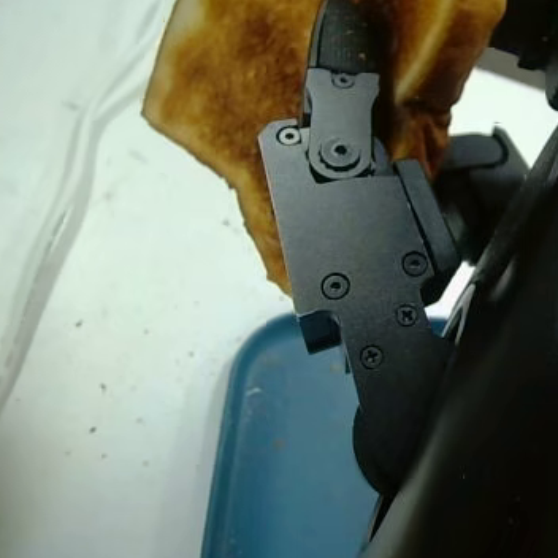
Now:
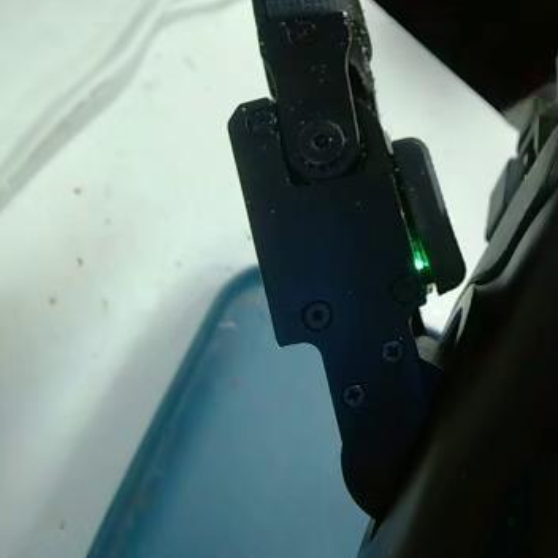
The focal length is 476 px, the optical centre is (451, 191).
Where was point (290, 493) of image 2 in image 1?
[357, 516]
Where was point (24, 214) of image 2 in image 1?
[40, 364]
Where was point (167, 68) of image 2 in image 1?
[119, 172]
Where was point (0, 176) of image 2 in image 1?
[8, 339]
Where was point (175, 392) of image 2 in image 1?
[224, 468]
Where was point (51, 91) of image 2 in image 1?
[23, 241]
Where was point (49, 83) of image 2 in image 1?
[19, 234]
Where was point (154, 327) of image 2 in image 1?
[188, 417]
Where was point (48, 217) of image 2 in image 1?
[62, 358]
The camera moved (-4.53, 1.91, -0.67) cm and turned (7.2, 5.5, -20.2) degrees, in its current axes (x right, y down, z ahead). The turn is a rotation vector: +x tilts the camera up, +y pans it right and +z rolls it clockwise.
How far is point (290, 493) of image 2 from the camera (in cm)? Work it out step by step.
Same point in image 1: (357, 516)
Lens distortion: small
Without the rotation = (357, 516) rotated by (-7.2, -5.5, 20.2) degrees = (163, 555)
Parallax in x = 163 - 290 = -127 px
Pixels from centre = 163 - 451 = -288 px
Depth = (focal length * move right - pixels from centre * move ahead) / parallax = (476 * (-4.53) - (-288) * (-0.67)) / (-127) = (-2156.28 - 192.96) / (-127) = -2349.24 / (-127) = 18.5 cm
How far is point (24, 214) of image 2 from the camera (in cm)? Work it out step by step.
Same point in image 1: (40, 364)
Lens distortion: too large to triangulate
Depth: about 17.6 cm
